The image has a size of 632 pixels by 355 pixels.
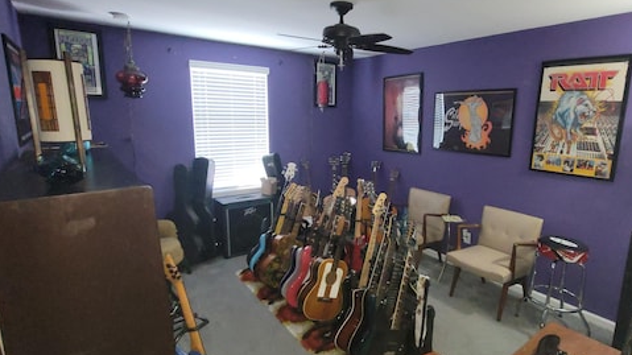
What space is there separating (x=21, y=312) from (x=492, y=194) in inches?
133

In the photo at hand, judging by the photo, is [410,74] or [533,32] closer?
[533,32]

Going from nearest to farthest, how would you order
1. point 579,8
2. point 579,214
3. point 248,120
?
point 579,8 → point 579,214 → point 248,120

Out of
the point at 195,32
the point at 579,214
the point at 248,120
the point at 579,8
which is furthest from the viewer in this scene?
the point at 248,120

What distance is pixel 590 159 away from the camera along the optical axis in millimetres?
2372

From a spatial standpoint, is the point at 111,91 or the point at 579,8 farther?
the point at 111,91

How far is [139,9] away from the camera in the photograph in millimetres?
2715

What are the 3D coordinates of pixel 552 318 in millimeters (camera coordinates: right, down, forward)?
(2011, 1200, 2527)

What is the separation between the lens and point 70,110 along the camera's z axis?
1465 mm

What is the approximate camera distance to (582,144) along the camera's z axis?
94.7 inches

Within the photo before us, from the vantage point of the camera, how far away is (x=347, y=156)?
15.5ft

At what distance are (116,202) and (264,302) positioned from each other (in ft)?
6.97

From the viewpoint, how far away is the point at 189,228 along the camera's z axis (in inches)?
144

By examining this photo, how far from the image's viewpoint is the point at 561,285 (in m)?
2.56

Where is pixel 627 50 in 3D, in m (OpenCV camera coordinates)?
(2.30, -0.93, 2.12)

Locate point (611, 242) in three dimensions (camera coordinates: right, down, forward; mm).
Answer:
(2365, 518, 2320)

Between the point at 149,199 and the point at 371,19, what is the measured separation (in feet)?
7.49

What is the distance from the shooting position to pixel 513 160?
9.58 ft

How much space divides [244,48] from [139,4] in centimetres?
149

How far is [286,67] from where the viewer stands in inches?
169

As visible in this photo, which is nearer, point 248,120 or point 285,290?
point 285,290

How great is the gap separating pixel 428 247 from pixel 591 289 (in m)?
1.48

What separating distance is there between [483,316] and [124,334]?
2.60 m
